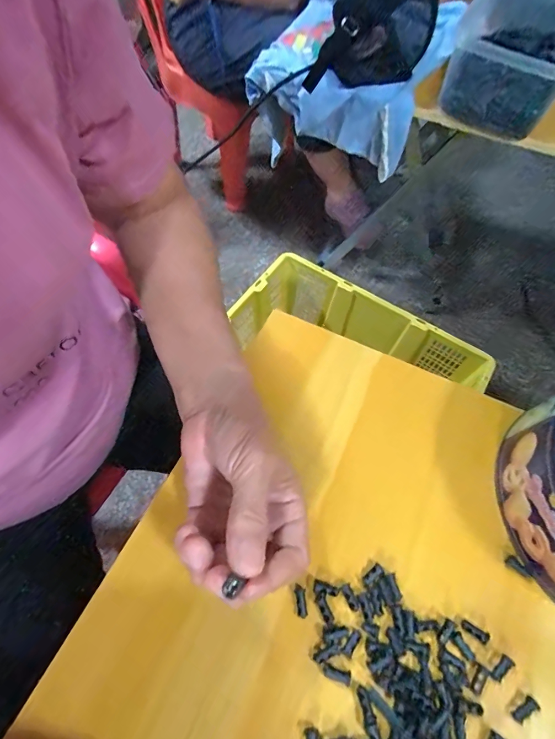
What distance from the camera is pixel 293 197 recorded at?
1.250 metres

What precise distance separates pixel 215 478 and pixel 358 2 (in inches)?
35.92

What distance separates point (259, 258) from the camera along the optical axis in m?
1.187

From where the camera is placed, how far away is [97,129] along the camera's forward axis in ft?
0.687

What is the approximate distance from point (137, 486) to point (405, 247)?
960 mm

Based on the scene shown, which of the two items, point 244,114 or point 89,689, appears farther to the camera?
point 244,114

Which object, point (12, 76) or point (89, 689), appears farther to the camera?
point (89, 689)

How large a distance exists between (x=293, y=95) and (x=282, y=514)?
0.630 m

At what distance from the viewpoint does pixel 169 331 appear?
0.287m

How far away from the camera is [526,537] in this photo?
0.809 ft

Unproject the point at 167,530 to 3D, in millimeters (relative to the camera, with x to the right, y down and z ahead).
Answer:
(-78, 115, 260)

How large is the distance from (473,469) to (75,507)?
40.2 centimetres

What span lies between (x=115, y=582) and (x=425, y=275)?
3.584 feet

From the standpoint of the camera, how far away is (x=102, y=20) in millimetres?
178

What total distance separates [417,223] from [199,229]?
0.887m

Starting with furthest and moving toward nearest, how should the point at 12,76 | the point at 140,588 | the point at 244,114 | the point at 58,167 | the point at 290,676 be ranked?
the point at 244,114 → the point at 140,588 → the point at 290,676 → the point at 58,167 → the point at 12,76

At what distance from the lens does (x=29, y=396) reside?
9.84 inches

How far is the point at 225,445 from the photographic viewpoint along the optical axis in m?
0.230

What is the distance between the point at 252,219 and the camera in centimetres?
123.5

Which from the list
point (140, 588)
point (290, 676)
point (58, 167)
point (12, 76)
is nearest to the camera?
point (12, 76)

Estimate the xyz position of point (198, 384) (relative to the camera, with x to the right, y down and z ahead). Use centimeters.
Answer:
(-5.6, 1.1, 26.3)

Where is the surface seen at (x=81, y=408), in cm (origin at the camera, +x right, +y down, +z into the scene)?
(-16.6, 3.4, 31.3)
